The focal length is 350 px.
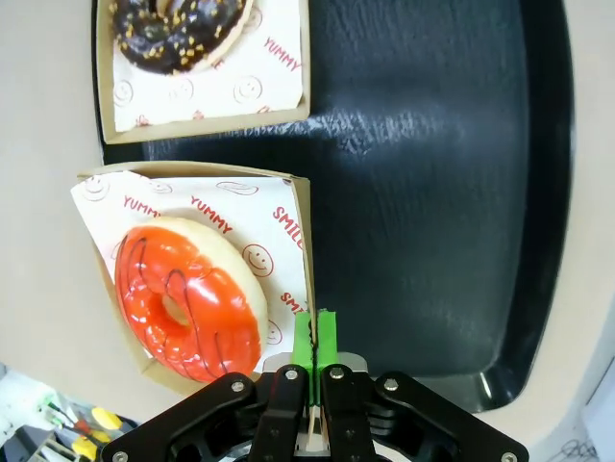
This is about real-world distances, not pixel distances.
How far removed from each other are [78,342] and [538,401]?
0.463m

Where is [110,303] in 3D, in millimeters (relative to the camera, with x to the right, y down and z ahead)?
(-183, 58, 275)

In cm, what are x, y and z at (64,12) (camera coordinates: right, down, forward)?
(-20.3, -18.5, 18.9)

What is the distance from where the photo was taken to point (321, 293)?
0.229 m

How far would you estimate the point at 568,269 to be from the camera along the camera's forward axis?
19.8 centimetres

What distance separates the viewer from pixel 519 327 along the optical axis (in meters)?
0.205

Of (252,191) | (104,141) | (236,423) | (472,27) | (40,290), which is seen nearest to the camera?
(236,423)

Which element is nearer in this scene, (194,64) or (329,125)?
(194,64)

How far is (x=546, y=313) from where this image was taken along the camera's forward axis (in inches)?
7.11

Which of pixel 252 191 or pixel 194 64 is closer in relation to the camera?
pixel 252 191

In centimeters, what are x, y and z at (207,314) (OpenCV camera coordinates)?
(-4.3, 3.1, 13.7)

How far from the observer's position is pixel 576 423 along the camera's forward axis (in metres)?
0.242

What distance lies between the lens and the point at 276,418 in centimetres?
7.9

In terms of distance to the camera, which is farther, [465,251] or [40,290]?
[40,290]

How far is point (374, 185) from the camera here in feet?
0.652

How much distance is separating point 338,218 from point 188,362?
0.387 ft

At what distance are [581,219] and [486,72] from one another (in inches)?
4.63

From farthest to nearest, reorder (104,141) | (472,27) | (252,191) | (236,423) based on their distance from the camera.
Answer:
1. (104,141)
2. (472,27)
3. (252,191)
4. (236,423)

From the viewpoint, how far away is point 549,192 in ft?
0.549

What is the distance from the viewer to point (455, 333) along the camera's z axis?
22.4 centimetres

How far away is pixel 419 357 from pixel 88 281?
28.8cm

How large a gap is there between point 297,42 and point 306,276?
0.412 ft

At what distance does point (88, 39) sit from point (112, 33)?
64mm
